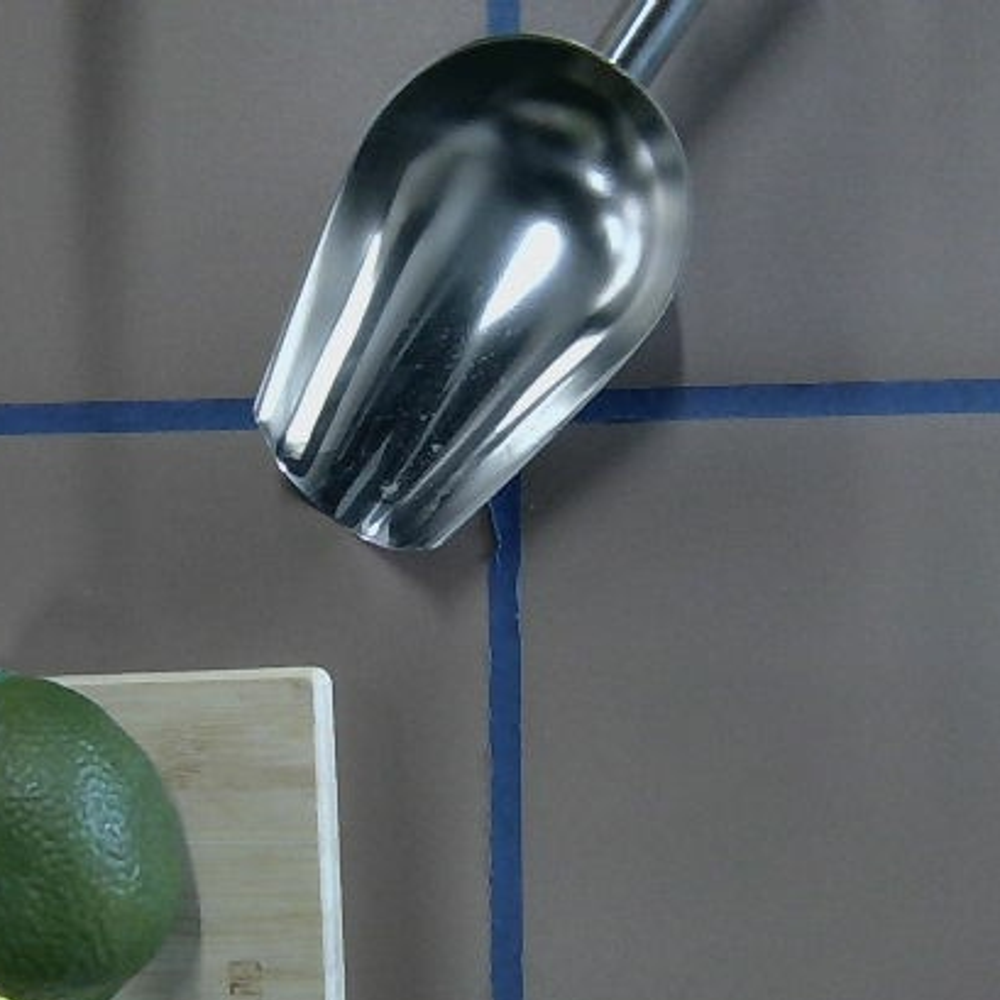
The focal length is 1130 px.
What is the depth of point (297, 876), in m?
0.34
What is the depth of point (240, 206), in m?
0.36
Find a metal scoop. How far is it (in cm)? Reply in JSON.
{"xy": [497, 257], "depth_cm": 32.7}
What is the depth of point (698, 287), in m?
0.35
